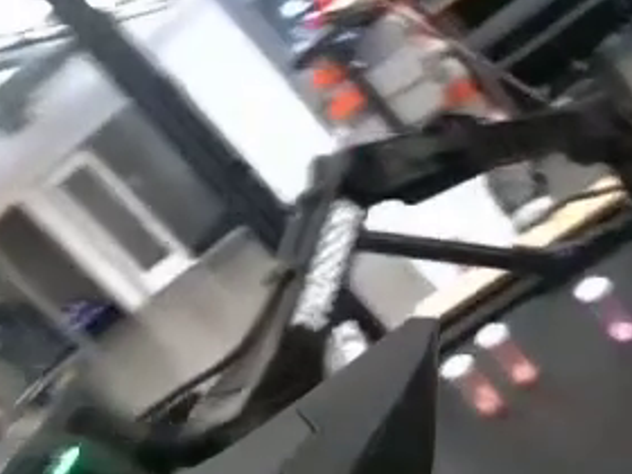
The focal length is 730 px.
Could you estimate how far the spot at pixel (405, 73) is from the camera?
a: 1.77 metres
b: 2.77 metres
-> b
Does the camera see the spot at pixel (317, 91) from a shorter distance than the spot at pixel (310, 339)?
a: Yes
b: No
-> b
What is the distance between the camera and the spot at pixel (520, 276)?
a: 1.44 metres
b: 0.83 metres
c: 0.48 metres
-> b
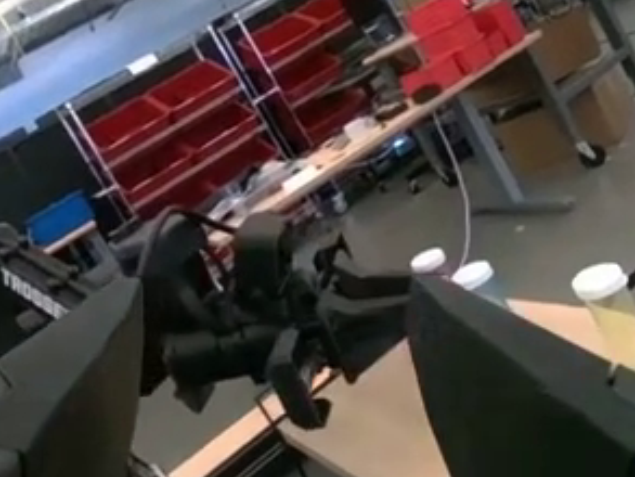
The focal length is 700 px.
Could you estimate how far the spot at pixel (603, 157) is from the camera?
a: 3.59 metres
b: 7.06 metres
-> a
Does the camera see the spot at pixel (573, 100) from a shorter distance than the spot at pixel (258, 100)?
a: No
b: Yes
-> b
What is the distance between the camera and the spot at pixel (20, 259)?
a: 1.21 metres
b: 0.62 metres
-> b
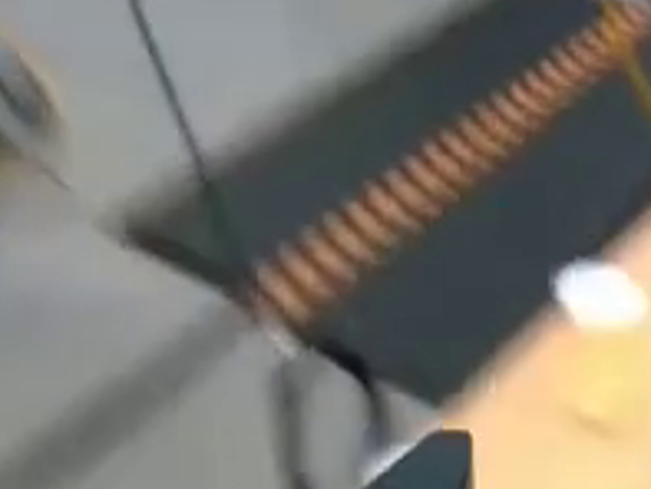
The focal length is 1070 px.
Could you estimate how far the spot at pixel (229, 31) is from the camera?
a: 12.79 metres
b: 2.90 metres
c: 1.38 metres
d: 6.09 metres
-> b
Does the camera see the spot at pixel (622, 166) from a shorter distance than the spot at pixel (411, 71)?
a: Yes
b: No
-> a
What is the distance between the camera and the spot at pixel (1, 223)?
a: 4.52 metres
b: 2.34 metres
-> b
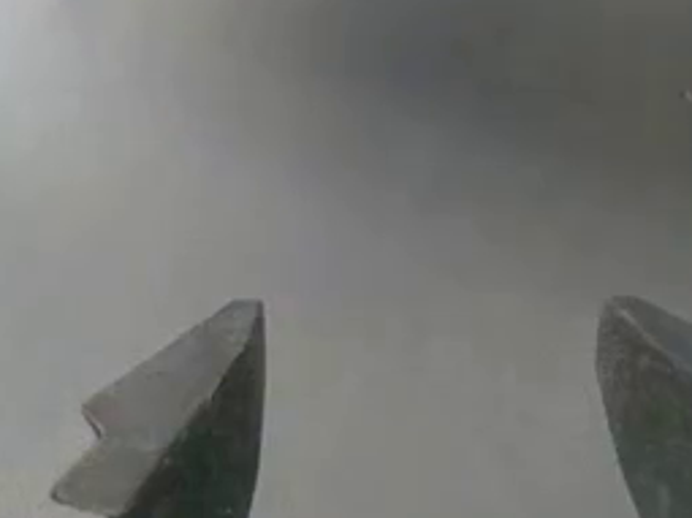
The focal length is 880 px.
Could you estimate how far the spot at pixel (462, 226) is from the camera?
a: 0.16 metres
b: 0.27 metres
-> b
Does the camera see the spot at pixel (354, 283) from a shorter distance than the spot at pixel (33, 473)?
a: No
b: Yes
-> a
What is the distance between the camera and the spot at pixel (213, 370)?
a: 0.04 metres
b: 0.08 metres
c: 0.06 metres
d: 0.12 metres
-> b
